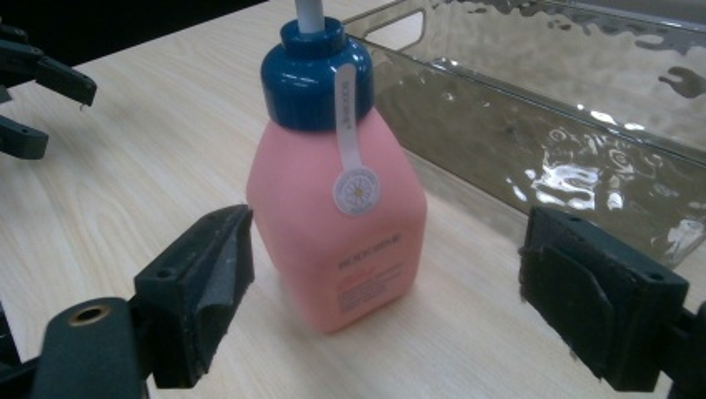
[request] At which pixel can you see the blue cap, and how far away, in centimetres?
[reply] (x=312, y=87), 11.0 cm
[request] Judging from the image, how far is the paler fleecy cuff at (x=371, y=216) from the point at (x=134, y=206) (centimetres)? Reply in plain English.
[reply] I can't spot any paler fleecy cuff.
